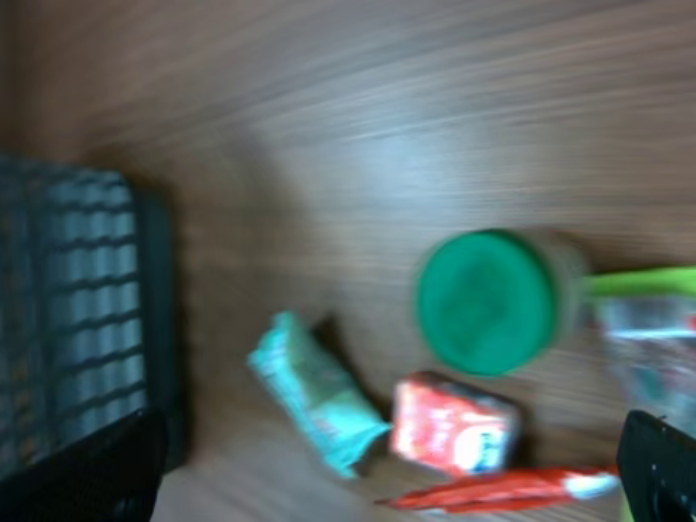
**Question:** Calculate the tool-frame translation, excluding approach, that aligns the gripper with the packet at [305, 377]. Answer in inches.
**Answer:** Go 2.5 inches to the left and 5.8 inches down.

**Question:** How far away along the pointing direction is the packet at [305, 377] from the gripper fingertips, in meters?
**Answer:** I'd say 0.201 meters.

